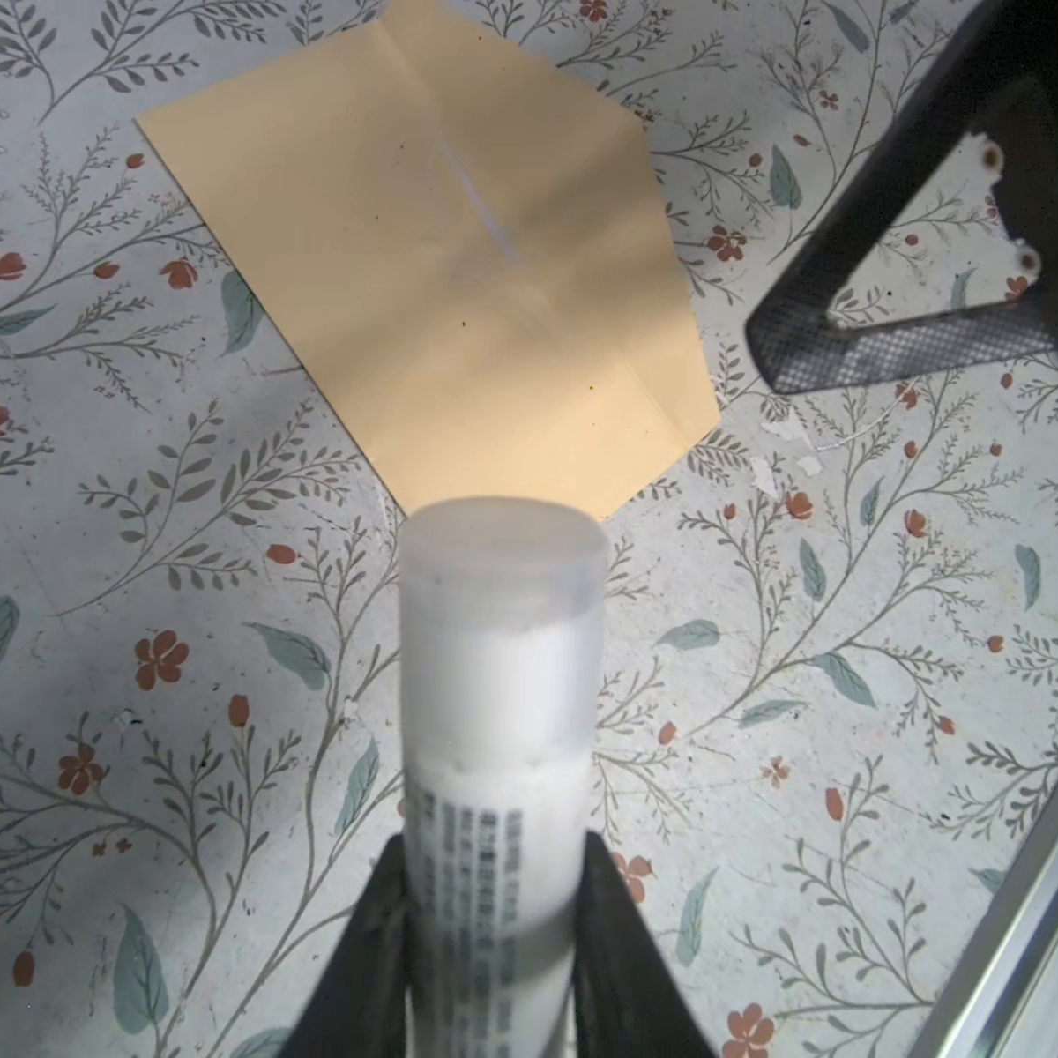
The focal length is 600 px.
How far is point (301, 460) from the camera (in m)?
0.214
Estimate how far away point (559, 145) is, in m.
0.245
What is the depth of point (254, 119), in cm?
23.5
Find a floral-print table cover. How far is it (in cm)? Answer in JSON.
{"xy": [24, 519], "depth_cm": 19.2}
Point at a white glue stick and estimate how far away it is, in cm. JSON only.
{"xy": [465, 817], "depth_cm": 6.6}
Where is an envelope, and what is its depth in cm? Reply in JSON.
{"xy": [423, 189], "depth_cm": 24.2}
